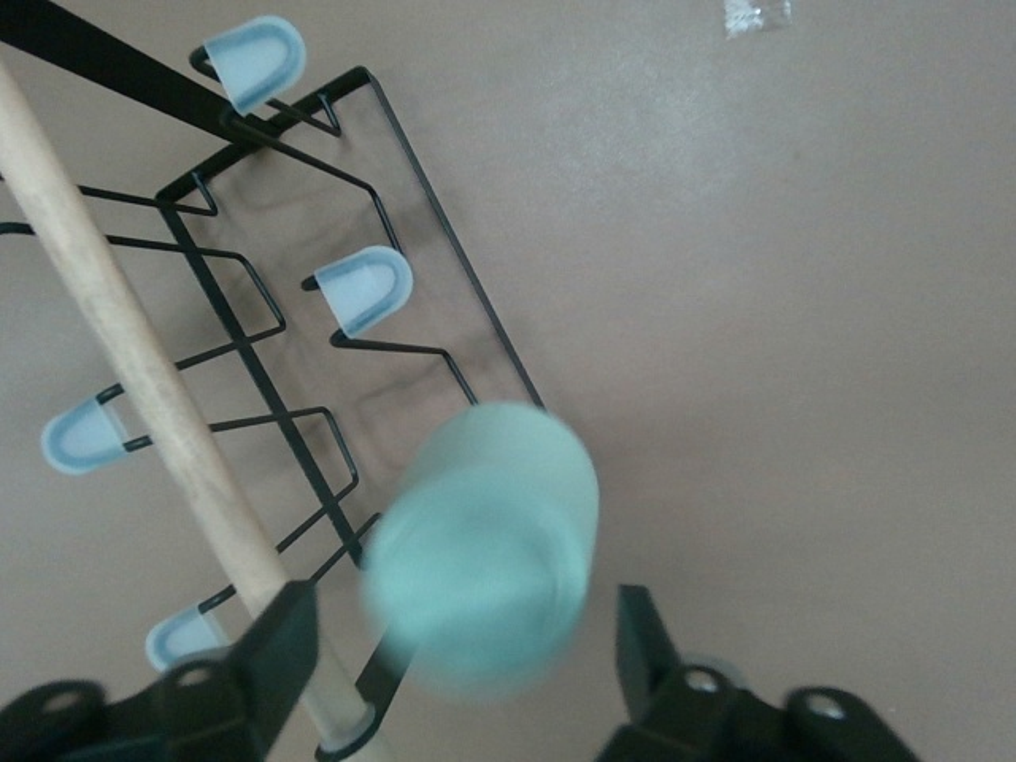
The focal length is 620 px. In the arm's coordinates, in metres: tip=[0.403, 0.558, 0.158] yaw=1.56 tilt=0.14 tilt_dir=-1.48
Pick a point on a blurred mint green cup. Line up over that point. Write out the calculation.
Blurred mint green cup: at (484, 550)
Where the gripper would land: (471, 607)
Offset right in the image ~ 0.004 m
Offset up in the image ~ 0.015 m
Image right, in the arm's axes = (cos(yaw), sin(yaw)) = (cos(1.56), sin(1.56)) = (0.011, 1.000)
Image up, in the arm's axes = (-sin(yaw), cos(yaw)) = (-1.000, 0.011)
Move = offset right * image right + offset up * image up = 0.004 * (0.011, 1.000) + 0.015 * (-1.000, 0.011) = (-0.015, 0.004) m
Target = tip + move = (0.403, 0.558) + (-0.015, 0.004) = (0.388, 0.562) m
Distance to move = sqrt((-0.015)**2 + 0.004**2) = 0.016 m
Already lined up (within 0.02 m)? 0.016 < 0.02, so yes
